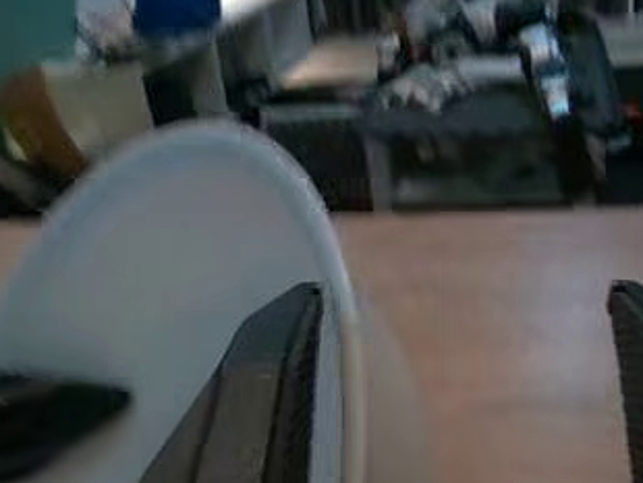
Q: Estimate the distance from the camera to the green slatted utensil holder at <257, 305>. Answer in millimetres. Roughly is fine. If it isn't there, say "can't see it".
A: can't see it
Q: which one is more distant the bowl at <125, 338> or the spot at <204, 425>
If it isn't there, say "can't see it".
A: the bowl at <125, 338>
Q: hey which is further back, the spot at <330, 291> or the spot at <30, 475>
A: the spot at <30, 475>
